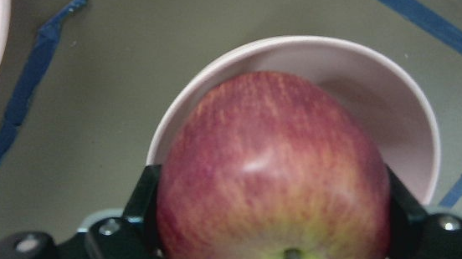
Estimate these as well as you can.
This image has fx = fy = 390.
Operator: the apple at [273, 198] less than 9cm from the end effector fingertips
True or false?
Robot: True.
